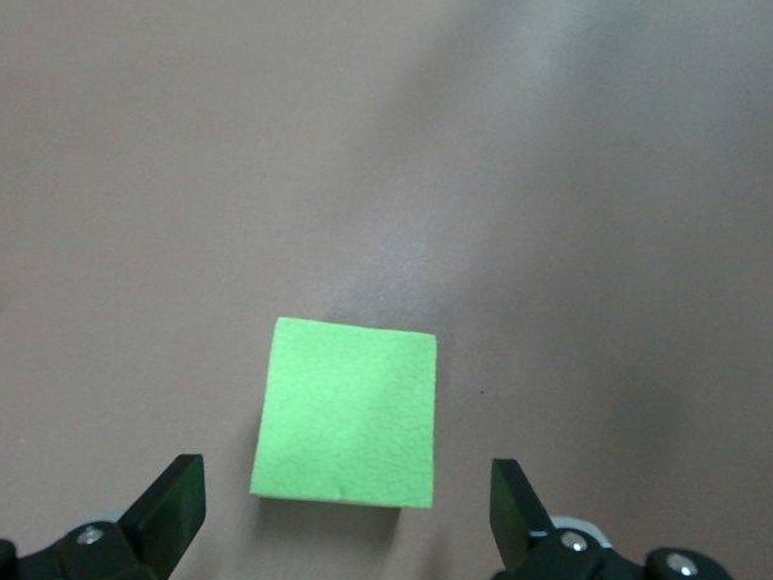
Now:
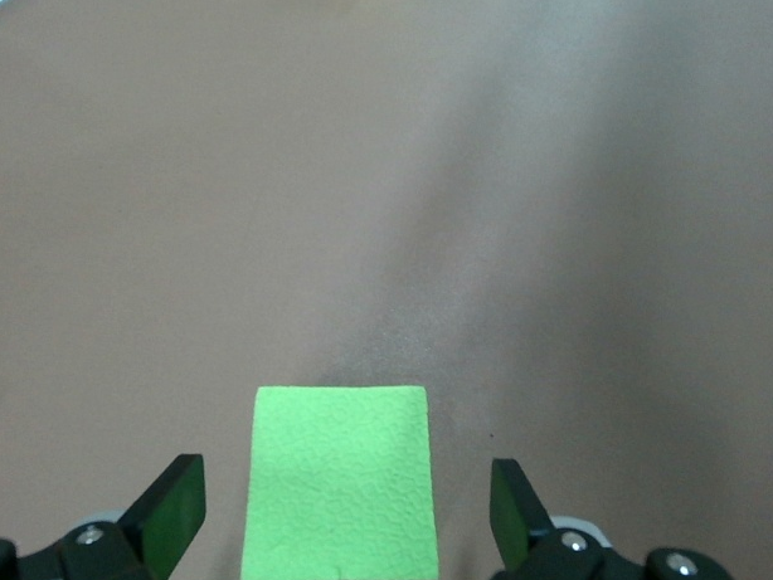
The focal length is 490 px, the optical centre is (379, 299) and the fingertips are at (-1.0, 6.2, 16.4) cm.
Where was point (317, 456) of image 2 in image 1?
[330, 386]
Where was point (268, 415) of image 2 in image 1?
[286, 344]
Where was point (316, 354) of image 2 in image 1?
[324, 297]
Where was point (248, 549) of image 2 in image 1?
[259, 463]
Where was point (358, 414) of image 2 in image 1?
[371, 353]
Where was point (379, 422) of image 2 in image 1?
[390, 362]
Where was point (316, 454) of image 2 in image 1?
[329, 385]
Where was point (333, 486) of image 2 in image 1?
[342, 415]
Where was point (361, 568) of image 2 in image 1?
[363, 490]
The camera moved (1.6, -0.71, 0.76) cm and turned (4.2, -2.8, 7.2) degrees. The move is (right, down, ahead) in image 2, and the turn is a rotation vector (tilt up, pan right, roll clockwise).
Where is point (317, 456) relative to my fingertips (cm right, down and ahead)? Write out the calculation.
Match in image 1: (330, 386)
Lens distortion: small
With the camera's turn undone = (330, 386) rotated by (-4.2, 2.8, -7.2) degrees = (367, 427)
Disparity in x = 367 - 317 = 50 px
Pixels from centre = 367 - 379 = -12 px
Depth = (focal length × move right - pixels from centre × move ahead) / disparity = (490 × 1.6 - (-12) × 0.76) / 50 = (784 - (-9.12)) / 50 = 793.12 / 50 = 15.9 cm
Right of the camera = (x - centre x) × depth / focal length = (317 - 379) × 15.9 / 490 = -2.0 cm
Down from the camera = (y - centre y) × depth / focal length = (456 - 299) × 15.9 / 490 = 5.1 cm
Offset = (right, down, depth) - fingertips = (-2.0, 5.1, 15.9) - (-1.0, 6.2, 16.4) = (-1.0, -1.1, -0.5) cm
Between the fingers? maybe
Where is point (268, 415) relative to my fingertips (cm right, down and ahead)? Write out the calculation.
Match in image 1: (286, 344)
Lens distortion: small
With the camera's turn undone = (286, 344) rotated by (-4.2, 2.8, -7.2) degrees = (318, 390)
Disparity in x = 318 - 268 = 50 px
Pixels from centre = 318 - 379 = -61 px
Depth = (focal length × move right - pixels from centre × move ahead) / disparity = (490 × 1.6 - (-61) × 0.76) / 50 = (784 - (-46.36)) / 50 = 830.36 / 50 = 16.6 cm
Right of the camera = (x - centre x) × depth / focal length = (268 - 379) × 16.6 / 490 = -3.8 cm
Down from the camera = (y - centre y) × depth / focal length = (415 - 299) × 16.6 / 490 = 3.9 cm
Offset = (right, down, depth) - fingertips = (-3.8, 3.9, 16.6) - (-1.0, 6.2, 16.4) = (-2.8, -2.3, 0.2) cm
Between the fingers? no
